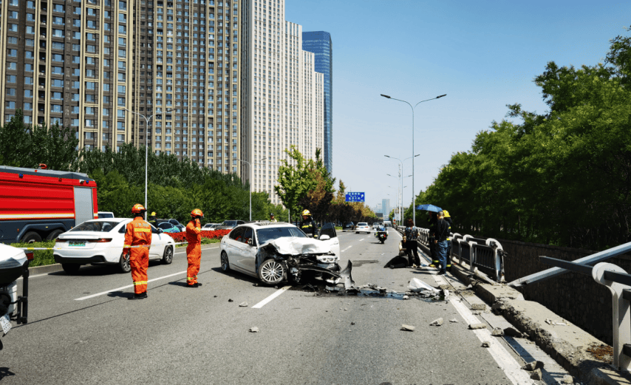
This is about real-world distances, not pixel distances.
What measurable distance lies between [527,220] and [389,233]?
4685 cm

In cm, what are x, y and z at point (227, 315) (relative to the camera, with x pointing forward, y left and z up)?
(738, 142, -200)

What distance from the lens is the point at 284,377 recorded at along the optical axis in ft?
14.3

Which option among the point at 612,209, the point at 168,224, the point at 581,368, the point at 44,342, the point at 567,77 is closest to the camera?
the point at 581,368

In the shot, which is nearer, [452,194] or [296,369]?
[296,369]

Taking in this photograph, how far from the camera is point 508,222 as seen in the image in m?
26.0

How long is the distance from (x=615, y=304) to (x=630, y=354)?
0.45m

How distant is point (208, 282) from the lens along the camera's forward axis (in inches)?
445

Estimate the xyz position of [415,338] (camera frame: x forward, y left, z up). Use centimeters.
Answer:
(598, -132, -192)

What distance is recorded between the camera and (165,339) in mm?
5820

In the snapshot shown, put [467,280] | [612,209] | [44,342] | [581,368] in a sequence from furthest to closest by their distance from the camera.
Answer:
[612,209] → [467,280] → [44,342] → [581,368]

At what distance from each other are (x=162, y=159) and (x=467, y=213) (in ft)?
180

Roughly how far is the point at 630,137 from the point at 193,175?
71030 mm

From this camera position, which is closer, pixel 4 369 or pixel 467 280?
pixel 4 369

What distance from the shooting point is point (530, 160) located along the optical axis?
16703 mm

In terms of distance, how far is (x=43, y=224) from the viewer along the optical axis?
19.6m

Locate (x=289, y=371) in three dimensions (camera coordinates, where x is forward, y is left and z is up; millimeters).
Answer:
(4578, 264, -1800)

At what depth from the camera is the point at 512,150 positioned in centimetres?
2064

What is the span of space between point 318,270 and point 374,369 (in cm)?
577

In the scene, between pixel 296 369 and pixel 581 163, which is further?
pixel 581 163

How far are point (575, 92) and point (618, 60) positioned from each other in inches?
81.0

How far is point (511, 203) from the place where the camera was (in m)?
22.5

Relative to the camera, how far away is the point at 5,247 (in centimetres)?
441
